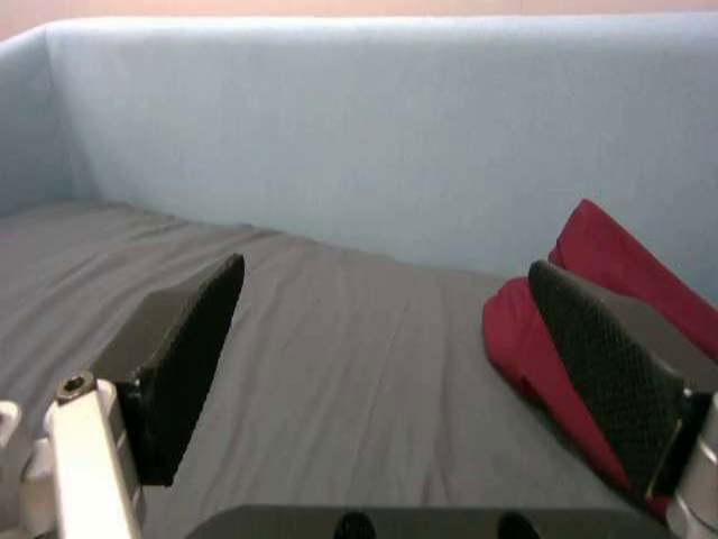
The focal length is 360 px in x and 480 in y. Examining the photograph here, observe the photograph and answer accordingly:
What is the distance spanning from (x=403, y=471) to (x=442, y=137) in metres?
0.526

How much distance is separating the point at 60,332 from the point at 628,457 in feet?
1.983

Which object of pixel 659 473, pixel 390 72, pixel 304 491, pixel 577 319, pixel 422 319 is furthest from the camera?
pixel 390 72

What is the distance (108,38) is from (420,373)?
100.5 centimetres

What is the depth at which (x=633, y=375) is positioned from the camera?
8.4 centimetres

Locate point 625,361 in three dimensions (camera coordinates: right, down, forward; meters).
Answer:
(0.064, 0.016, 0.086)

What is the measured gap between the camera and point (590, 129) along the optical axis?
25.45 inches

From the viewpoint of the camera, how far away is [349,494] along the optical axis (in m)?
0.330

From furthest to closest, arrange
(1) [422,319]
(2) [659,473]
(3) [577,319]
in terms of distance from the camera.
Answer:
1. (1) [422,319]
2. (3) [577,319]
3. (2) [659,473]

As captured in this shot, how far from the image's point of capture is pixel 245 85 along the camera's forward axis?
2.731 feet

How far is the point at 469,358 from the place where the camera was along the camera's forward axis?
1.503 ft

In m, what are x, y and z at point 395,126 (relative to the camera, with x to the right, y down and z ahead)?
(0.081, -0.221, 0.750)

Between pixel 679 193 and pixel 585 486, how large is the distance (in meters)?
0.516

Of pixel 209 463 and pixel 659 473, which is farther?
pixel 209 463

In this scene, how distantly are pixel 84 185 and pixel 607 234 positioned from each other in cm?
127.5

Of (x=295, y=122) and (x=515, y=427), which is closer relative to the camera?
(x=515, y=427)

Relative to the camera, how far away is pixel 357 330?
1.667ft

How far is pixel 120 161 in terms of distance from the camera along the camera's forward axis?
99.9 cm

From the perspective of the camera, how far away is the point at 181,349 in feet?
0.290

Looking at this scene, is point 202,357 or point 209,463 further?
point 209,463

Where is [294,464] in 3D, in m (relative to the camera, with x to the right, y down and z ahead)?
(-0.059, 0.140, 0.351)

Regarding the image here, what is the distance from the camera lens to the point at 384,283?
24.15 inches

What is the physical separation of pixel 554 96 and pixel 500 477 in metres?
0.538
